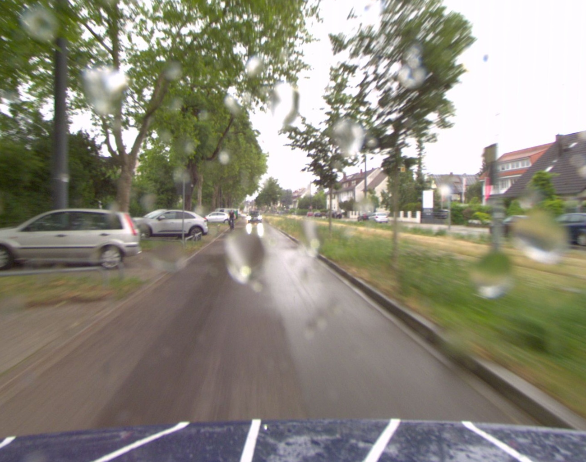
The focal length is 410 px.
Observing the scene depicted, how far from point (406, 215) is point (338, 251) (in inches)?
1867

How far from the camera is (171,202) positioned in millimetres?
43476

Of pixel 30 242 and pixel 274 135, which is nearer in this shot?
pixel 30 242

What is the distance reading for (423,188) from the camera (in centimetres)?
5780

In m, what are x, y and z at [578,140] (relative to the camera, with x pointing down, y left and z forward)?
(-8.44, -25.84, 40.08)

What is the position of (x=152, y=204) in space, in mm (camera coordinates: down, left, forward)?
(-2728, 14283, 39912)

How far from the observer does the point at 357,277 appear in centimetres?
919

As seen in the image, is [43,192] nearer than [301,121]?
No

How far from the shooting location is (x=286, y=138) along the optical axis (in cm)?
1555

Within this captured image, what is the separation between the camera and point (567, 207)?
31.3m

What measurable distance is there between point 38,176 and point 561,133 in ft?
140

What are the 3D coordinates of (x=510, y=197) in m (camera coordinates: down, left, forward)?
(-3.29, -20.77, 41.92)

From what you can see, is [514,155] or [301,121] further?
[514,155]

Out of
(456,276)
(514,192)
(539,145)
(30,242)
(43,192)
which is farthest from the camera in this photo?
(539,145)

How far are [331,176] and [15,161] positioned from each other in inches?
471

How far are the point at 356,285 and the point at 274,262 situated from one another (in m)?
4.76

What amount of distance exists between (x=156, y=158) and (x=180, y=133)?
58.8 feet

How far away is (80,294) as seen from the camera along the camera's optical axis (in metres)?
7.15

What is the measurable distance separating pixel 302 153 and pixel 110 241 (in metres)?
8.05

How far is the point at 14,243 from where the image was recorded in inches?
358

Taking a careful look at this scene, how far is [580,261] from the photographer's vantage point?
13.7 meters

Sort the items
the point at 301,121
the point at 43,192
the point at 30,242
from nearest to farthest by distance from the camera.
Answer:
the point at 30,242 < the point at 301,121 < the point at 43,192

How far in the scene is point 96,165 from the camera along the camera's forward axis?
24.4m
